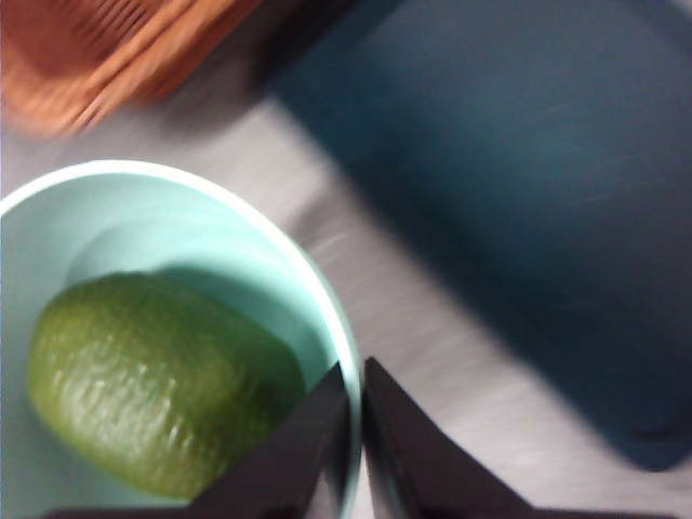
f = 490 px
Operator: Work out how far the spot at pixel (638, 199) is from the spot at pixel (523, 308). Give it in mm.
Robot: Estimated: 69 mm.
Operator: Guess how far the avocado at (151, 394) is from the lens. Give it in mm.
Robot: The camera is 124 mm from the avocado at (151, 394).
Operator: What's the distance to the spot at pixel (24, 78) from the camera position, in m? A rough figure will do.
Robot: It's 0.20 m away.
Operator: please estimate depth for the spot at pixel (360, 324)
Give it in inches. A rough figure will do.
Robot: The depth is 9 in.
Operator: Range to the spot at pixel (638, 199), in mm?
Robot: I'd say 215 mm.
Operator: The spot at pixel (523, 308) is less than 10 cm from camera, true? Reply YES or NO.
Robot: NO
